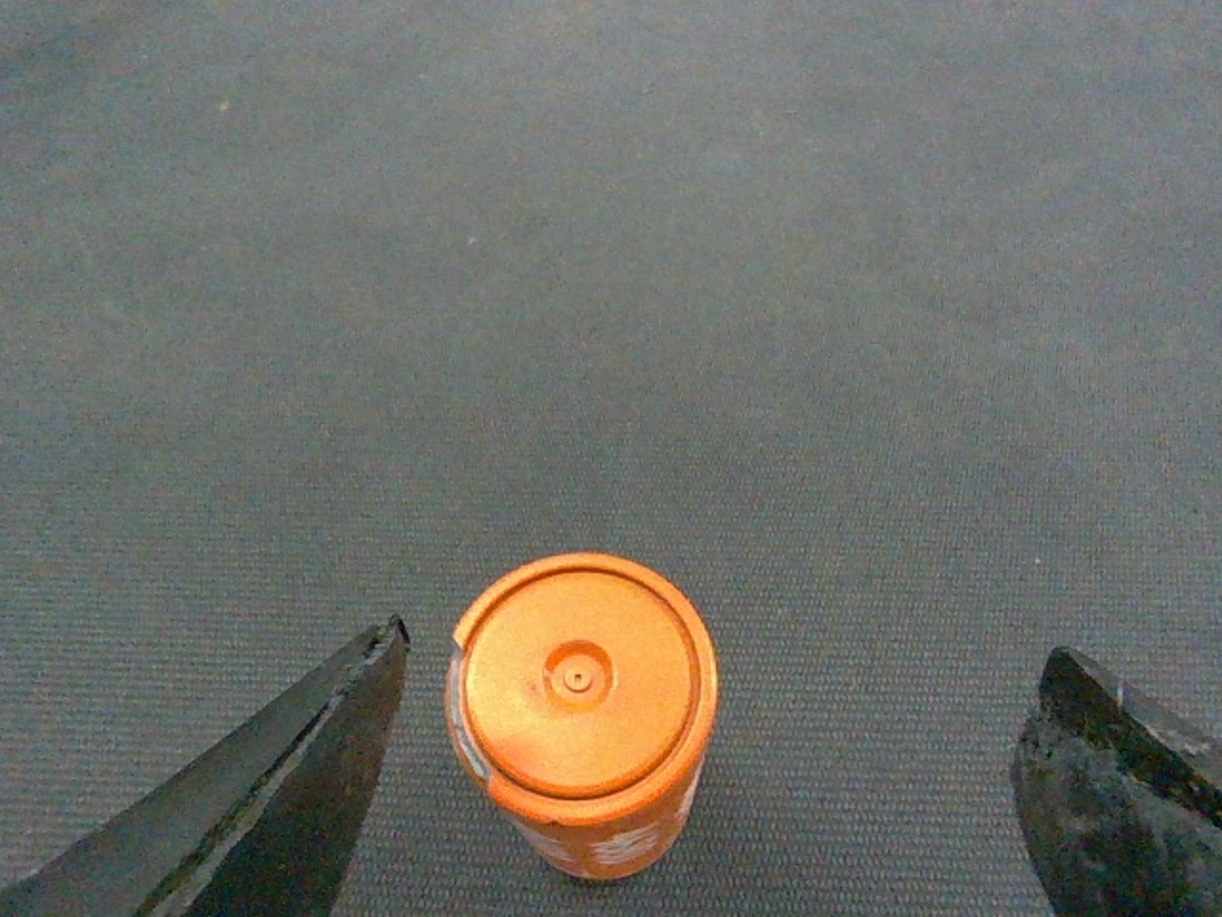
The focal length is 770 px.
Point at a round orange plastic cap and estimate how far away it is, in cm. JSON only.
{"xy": [583, 667], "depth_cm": 12.9}
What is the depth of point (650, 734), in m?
0.122
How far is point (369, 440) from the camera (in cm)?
26.4
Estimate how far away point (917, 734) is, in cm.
20.2
